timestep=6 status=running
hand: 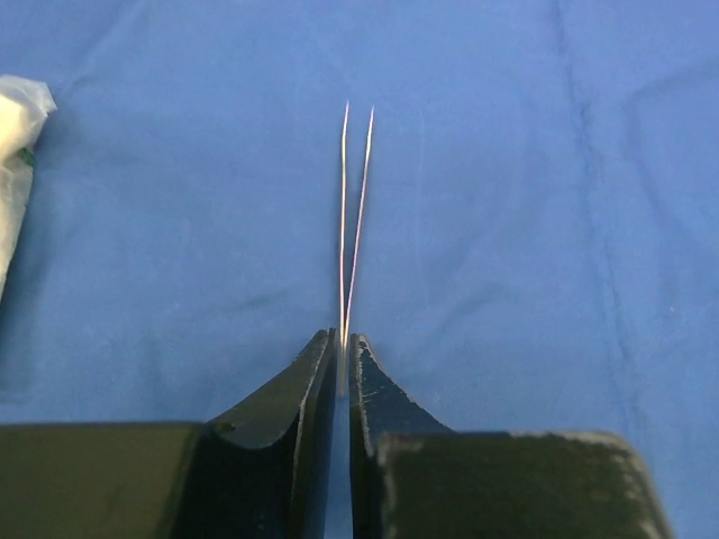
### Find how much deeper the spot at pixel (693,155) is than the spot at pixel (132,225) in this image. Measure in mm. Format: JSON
{"estimate_mm": 41}

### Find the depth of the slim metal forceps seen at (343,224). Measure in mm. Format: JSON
{"estimate_mm": 179}

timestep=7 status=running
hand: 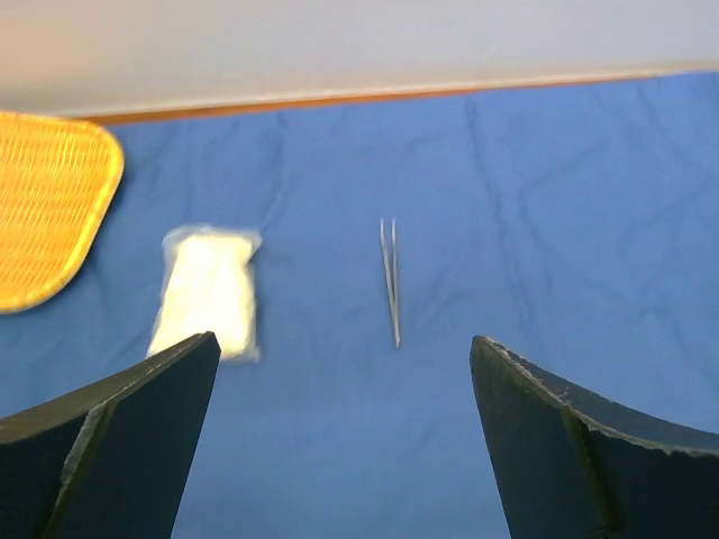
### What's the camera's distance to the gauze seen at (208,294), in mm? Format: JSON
{"estimate_mm": 358}

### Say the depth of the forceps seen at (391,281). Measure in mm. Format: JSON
{"estimate_mm": 391}

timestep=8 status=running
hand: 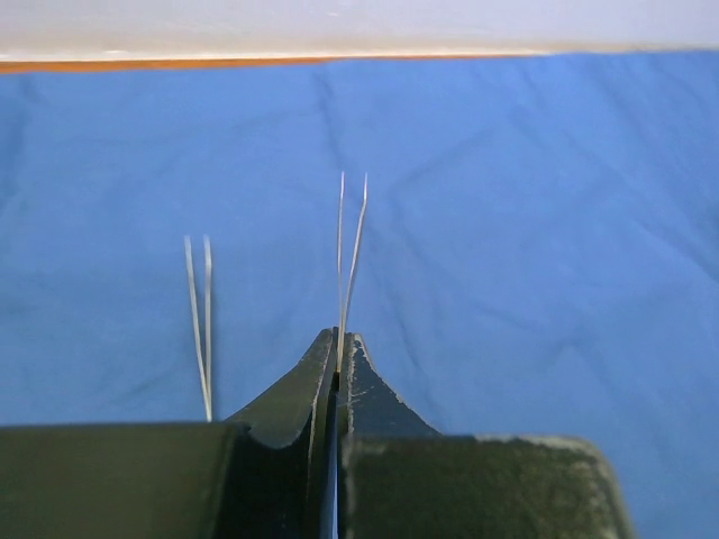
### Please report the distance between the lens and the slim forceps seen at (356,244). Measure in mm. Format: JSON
{"estimate_mm": 290}

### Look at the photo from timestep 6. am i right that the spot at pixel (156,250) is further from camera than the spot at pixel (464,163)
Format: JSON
{"estimate": false}

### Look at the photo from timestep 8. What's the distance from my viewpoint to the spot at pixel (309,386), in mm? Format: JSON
{"estimate_mm": 97}

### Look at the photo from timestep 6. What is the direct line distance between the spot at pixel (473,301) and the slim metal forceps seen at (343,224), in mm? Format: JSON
{"estimate_mm": 62}

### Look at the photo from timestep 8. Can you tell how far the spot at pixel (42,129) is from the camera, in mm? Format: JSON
{"estimate_mm": 282}

